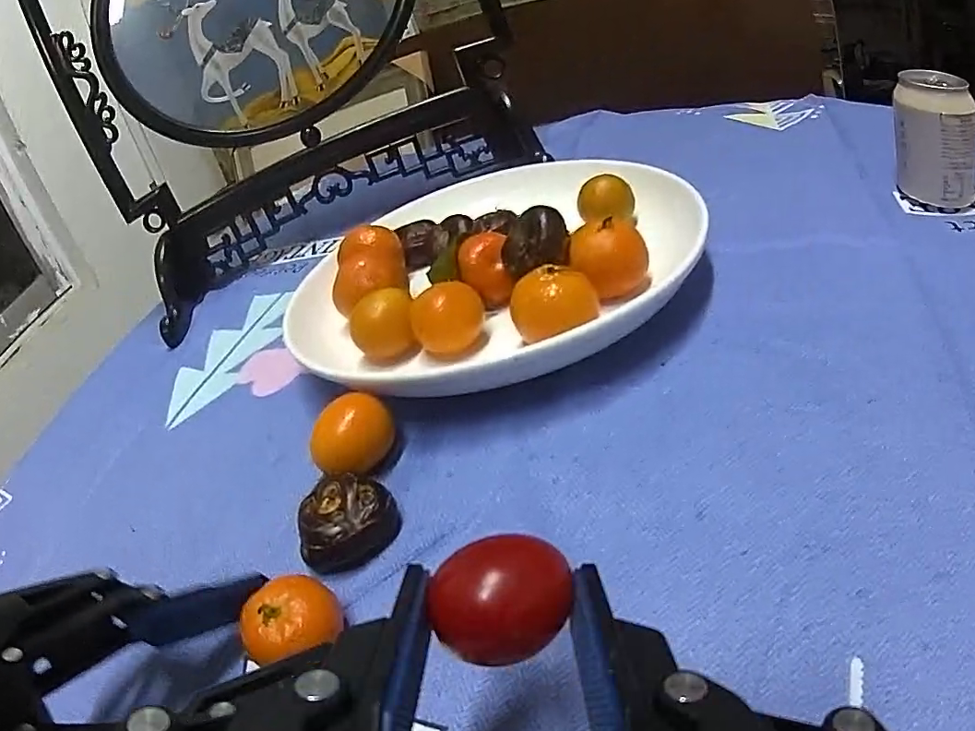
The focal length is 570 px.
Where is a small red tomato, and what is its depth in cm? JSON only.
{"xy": [500, 596], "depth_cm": 10.6}
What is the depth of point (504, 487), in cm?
22.6
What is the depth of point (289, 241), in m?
0.523
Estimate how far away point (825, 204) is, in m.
0.315
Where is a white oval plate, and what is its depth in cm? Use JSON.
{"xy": [670, 209], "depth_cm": 31.1}
